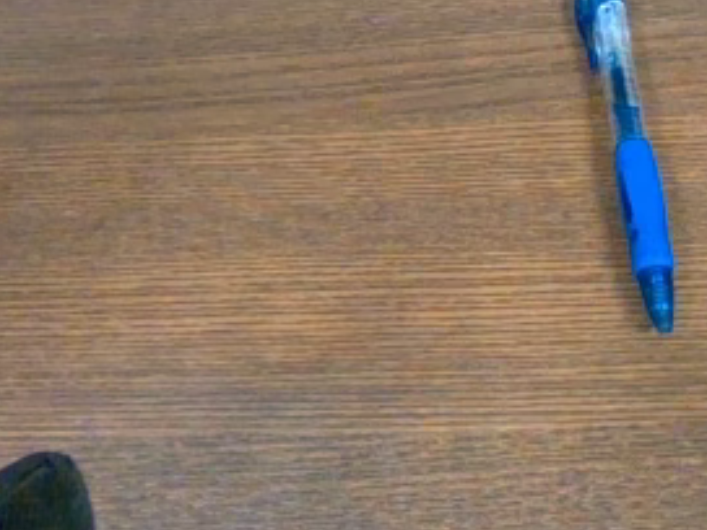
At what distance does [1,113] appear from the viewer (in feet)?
0.976

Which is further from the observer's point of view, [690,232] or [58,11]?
[58,11]

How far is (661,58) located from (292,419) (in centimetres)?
15.5

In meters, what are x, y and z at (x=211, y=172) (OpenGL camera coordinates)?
(-0.041, 0.029, -0.267)

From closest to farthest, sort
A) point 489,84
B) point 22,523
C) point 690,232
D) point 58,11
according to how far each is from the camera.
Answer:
point 22,523
point 690,232
point 489,84
point 58,11

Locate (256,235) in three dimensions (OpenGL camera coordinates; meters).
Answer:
(-0.027, 0.009, -0.252)

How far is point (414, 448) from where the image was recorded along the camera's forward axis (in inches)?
8.29

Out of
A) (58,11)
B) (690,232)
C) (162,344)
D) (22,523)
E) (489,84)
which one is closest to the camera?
(22,523)

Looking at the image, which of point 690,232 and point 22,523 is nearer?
point 22,523

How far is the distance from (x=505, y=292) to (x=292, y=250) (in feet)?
0.204

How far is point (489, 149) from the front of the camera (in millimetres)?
248

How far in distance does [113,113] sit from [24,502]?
0.212m

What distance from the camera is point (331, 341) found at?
230 millimetres

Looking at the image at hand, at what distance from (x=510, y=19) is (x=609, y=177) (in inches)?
2.84

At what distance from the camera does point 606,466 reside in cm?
19.7

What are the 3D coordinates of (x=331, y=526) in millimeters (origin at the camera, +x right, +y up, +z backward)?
(-4, -61, -206)

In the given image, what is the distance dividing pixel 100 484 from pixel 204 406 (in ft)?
0.097

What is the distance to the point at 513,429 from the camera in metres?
0.207

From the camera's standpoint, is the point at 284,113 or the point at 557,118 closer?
the point at 557,118

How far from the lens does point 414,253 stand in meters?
0.237

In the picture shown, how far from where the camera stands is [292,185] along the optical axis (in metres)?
0.257

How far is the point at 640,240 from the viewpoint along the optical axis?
212mm

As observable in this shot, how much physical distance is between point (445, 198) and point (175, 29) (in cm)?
12.2
